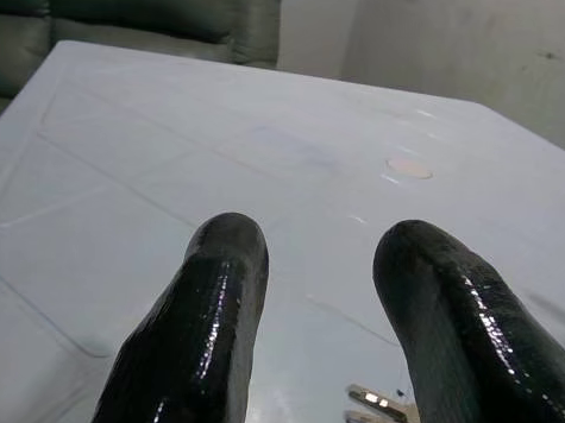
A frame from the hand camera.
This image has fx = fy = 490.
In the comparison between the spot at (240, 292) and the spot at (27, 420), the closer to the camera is the spot at (240, 292).
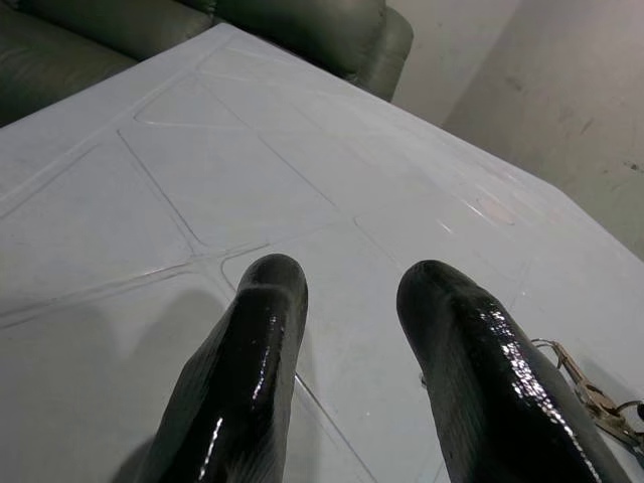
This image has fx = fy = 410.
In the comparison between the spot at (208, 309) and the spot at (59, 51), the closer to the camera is the spot at (208, 309).
